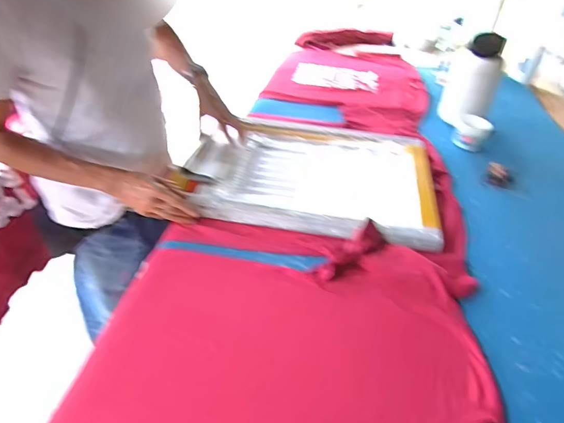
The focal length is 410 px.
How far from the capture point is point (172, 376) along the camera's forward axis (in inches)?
23.67

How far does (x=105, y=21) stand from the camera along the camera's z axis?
79.9 centimetres

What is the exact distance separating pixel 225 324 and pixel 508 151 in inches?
42.00

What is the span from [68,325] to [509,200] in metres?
1.400

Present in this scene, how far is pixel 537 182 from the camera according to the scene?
1.074 m

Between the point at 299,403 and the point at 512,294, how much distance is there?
1.530ft

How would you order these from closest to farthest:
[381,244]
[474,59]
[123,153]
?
1. [381,244]
2. [123,153]
3. [474,59]

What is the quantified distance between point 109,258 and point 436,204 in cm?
80.4

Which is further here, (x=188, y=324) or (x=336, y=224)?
(x=336, y=224)

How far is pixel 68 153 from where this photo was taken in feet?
2.834

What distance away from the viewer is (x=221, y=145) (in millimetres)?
1046

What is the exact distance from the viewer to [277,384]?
1.958ft

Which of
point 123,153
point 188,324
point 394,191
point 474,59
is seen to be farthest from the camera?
point 474,59

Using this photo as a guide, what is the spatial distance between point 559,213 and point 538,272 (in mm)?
245

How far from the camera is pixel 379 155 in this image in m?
1.109

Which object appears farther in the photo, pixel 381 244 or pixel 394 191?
pixel 394 191

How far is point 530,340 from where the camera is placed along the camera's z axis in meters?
0.668

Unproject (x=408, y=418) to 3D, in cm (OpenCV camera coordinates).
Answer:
(17.5, 28.5, 55.2)

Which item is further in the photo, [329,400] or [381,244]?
[381,244]

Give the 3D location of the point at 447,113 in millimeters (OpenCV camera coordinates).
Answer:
(528, -311, 1277)

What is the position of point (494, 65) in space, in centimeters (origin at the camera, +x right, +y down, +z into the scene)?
(62.9, -43.0, 117.9)

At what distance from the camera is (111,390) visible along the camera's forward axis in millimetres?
577

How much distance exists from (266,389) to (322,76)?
4.273 feet
